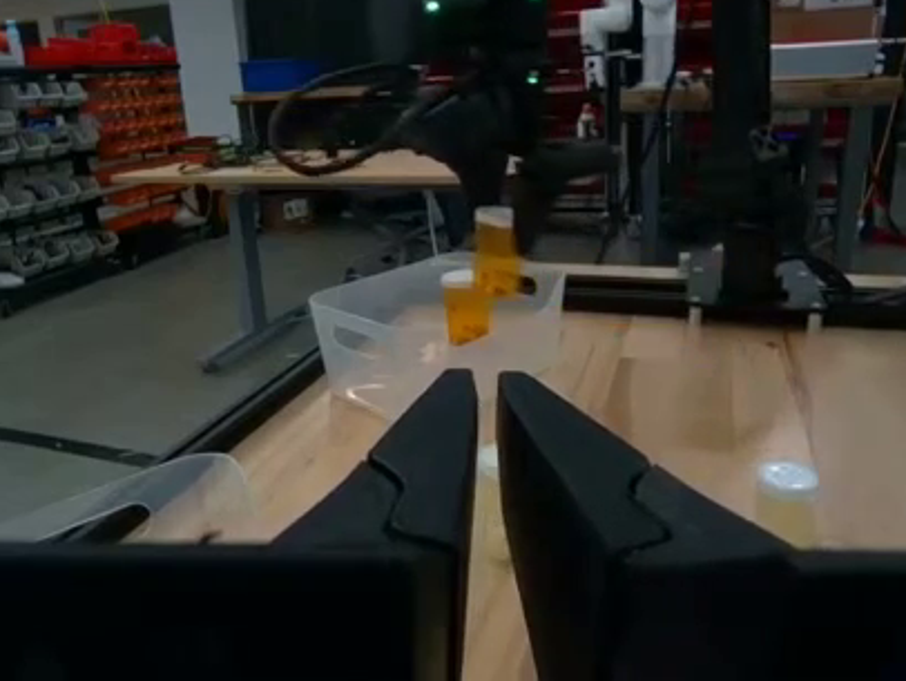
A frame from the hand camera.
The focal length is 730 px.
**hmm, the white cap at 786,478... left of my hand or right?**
Right.

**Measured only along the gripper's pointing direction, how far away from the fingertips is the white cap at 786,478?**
19.4 centimetres.

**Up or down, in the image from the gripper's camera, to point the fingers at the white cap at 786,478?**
Down.

